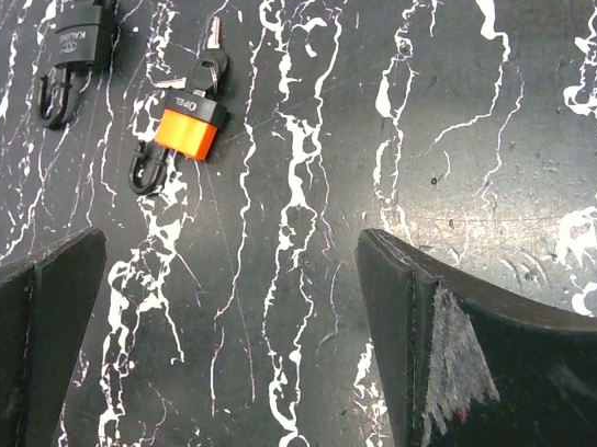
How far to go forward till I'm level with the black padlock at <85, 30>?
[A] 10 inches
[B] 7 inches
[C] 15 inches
[A]
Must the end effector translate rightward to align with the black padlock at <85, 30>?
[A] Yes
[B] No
[B]
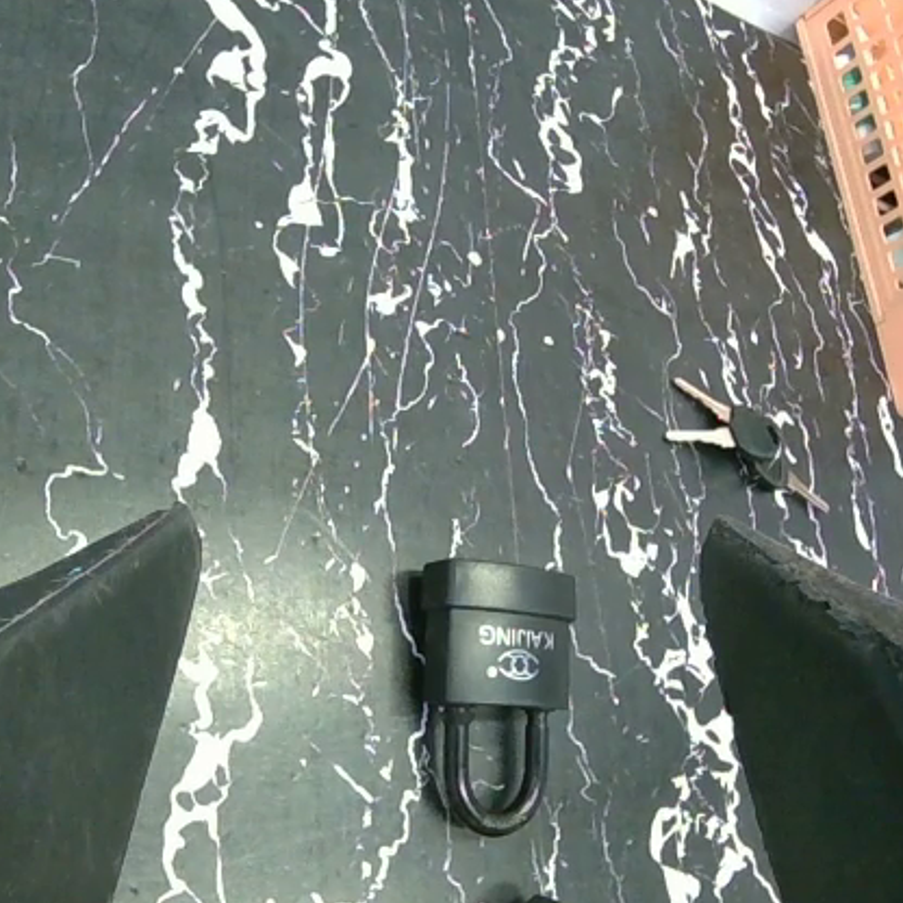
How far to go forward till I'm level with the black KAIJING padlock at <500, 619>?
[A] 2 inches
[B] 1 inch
[A]
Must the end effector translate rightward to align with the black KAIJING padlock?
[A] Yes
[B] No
[A]
